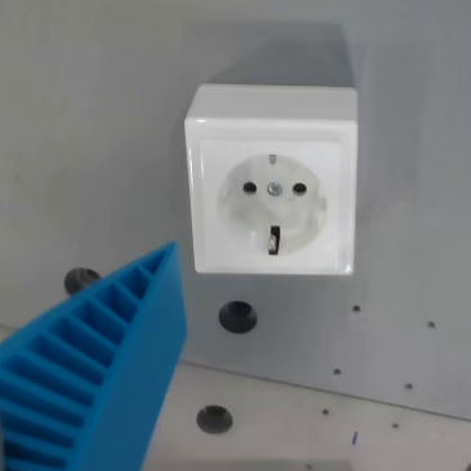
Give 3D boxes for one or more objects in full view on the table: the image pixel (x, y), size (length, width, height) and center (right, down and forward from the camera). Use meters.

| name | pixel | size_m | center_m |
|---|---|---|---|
| white power socket | [273, 169] | [0.061, 0.060, 0.049] | [0.016, -0.024, 0.303] |

